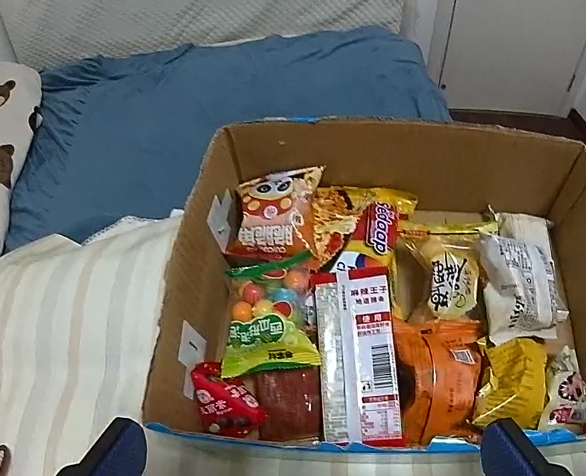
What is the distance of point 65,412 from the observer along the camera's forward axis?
0.296m

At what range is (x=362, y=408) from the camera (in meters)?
0.266

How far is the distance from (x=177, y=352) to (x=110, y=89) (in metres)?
1.277

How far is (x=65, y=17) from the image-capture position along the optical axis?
47.78 inches

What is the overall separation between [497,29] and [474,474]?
1.827 metres

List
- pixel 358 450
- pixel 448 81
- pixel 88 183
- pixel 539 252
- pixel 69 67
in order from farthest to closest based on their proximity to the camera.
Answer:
pixel 448 81 > pixel 69 67 > pixel 88 183 > pixel 539 252 > pixel 358 450

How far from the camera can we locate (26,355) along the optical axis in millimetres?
323

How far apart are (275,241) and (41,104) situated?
4.359 ft

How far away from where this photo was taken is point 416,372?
0.263 meters

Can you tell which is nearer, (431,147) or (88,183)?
(431,147)

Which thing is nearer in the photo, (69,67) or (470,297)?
(470,297)

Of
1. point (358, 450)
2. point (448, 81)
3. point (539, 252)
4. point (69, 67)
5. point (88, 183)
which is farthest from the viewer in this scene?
point (448, 81)

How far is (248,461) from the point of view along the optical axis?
0.901 ft

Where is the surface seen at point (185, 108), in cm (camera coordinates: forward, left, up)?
(114.1, 31.3, 38.6)

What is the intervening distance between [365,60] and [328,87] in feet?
0.631

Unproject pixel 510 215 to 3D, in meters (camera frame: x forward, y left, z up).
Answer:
(0.350, -0.204, 0.027)

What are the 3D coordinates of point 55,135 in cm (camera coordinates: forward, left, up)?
(111.4, 74.1, 34.6)

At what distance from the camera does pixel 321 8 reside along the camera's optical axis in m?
1.342

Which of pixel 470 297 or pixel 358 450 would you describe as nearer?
pixel 358 450

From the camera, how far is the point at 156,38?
53.58 inches

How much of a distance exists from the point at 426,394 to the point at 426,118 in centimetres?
89.9

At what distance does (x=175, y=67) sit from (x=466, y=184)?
1.203 m

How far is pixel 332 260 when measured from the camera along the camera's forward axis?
328 millimetres
